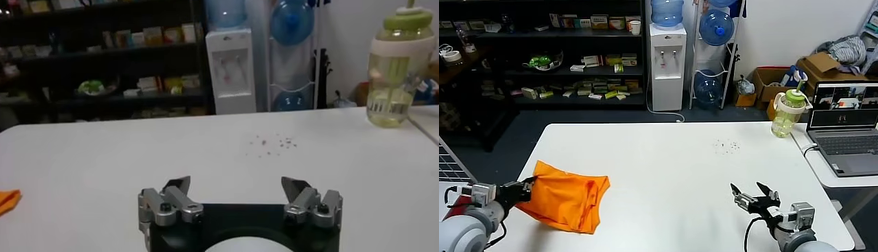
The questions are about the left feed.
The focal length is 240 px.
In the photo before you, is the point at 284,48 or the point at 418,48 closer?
the point at 418,48

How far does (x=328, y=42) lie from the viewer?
1.791 m

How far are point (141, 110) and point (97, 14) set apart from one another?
0.861 m

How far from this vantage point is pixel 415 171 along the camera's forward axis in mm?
402

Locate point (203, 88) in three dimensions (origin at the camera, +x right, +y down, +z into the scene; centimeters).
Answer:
(-11.7, -28.4, 179.2)

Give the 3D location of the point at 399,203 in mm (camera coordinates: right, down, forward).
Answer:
(273, 117, 352)

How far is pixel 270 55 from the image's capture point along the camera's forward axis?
1909 millimetres

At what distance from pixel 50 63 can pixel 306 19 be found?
2.187 m

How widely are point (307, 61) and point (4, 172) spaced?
6.241 feet

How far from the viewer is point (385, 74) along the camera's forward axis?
475mm

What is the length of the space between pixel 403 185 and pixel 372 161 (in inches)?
2.66

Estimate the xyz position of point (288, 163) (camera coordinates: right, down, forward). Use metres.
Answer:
(0.136, 0.075, 0.469)

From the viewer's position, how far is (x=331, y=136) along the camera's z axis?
0.528 metres

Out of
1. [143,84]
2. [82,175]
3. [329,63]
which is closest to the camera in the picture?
[82,175]

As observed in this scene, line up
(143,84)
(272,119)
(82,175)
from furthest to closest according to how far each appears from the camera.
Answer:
(143,84) → (272,119) → (82,175)

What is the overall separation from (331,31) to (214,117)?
1528 mm

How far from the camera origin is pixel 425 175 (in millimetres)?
391

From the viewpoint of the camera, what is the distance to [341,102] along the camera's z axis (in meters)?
1.750

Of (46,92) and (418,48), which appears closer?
(418,48)

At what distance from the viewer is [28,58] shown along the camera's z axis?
1912mm

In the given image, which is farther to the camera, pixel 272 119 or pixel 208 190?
pixel 272 119

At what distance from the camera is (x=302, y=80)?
196.1 cm

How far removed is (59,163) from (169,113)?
1.568 meters
